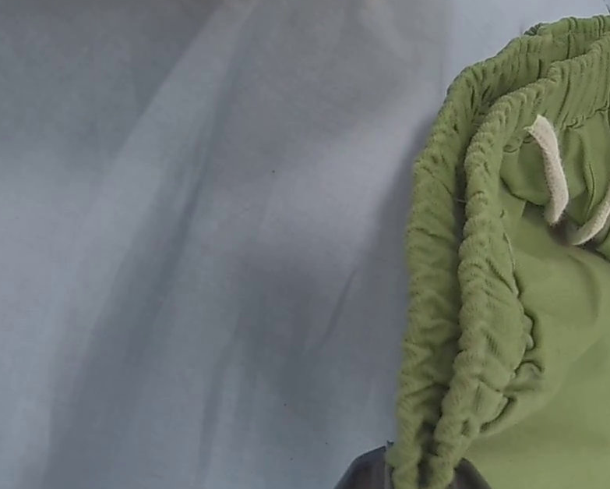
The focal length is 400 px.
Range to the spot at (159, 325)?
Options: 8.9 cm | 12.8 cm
8.9 cm
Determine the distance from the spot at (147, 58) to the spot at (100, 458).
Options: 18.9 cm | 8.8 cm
8.8 cm
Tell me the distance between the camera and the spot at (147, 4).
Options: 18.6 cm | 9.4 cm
9.4 cm
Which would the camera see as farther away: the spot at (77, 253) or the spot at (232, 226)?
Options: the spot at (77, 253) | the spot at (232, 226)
the spot at (232, 226)
